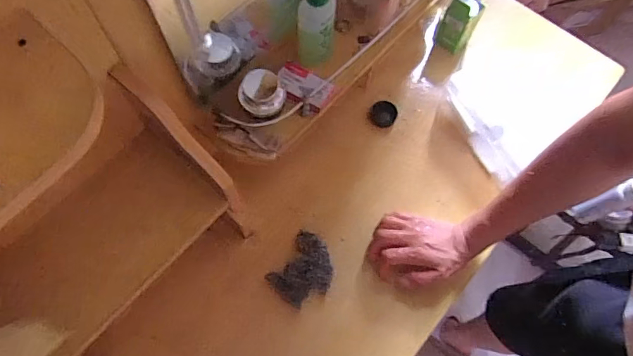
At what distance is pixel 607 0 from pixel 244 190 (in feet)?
4.296

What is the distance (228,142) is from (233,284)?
184 mm

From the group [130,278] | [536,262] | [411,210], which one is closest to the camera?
[130,278]

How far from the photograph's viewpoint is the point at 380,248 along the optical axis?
0.564m

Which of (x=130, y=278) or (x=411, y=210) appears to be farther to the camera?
(x=411, y=210)

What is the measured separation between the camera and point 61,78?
0.889ft

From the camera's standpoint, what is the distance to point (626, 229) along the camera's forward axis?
100.0 centimetres

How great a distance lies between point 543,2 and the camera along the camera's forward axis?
129.0cm

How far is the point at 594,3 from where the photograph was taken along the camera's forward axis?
1341mm

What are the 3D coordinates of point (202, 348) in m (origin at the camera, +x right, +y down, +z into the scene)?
(-0.138, 0.207, 0.550)

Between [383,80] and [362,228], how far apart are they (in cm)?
22.9

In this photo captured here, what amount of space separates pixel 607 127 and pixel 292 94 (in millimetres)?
329

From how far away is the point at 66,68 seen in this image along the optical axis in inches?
10.68

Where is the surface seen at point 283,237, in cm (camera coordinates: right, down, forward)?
(-4.4, 7.8, 59.7)

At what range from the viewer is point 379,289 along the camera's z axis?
22.43 inches

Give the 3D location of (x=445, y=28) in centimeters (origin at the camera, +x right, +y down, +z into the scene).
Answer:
(19.5, -22.6, 68.4)

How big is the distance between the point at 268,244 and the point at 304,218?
0.189 feet

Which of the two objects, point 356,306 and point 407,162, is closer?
point 356,306

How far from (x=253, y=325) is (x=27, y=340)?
0.940ft

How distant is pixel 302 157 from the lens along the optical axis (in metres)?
0.627

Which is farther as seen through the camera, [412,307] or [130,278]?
[412,307]

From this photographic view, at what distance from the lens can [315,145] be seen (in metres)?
0.636

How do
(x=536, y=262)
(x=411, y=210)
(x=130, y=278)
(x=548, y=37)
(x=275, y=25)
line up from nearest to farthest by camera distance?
(x=130, y=278), (x=275, y=25), (x=411, y=210), (x=548, y=37), (x=536, y=262)
